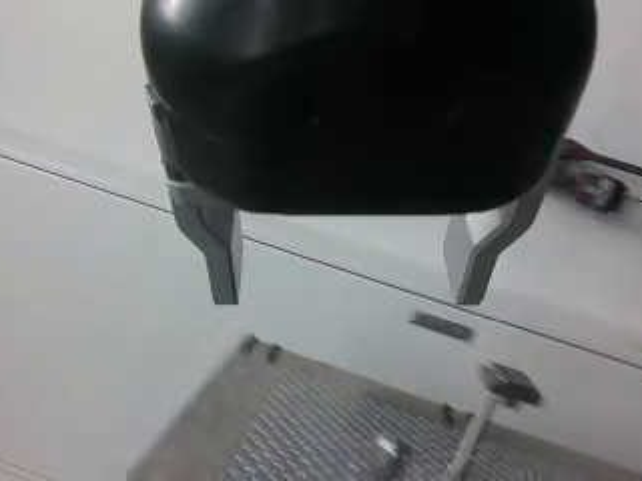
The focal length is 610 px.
sensor-to-pixel (536,255) distance	121.4 cm.
closest between pixel (378,401) and pixel (19,215)	Pixel (378,401).
distance from camera to pixel (91,115)	120.2 cm.
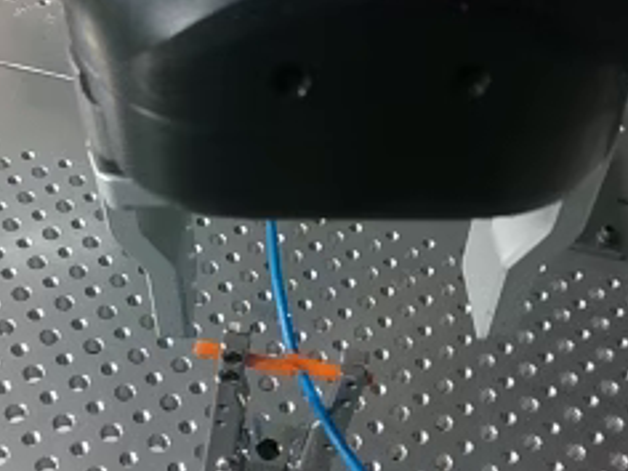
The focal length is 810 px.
sensor-to-pixel (525,365) distance	39.4 cm.
closest between pixel (554,469) and pixel (46,27)	Pixel (554,469).
distance from camera to pixel (469,443)	35.7 cm.
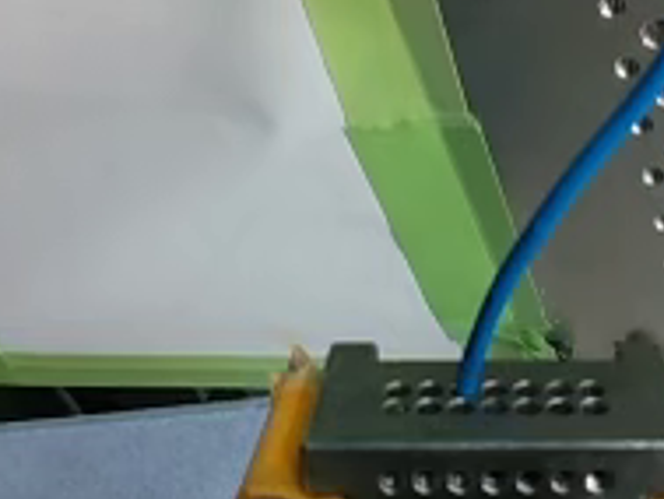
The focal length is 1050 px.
sensor-to-pixel (86,433) distance	52.0 cm.
closest between pixel (370,237) and pixel (532,166)	Pixel (532,166).
distance from camera to pixel (194,100)	34.9 cm.
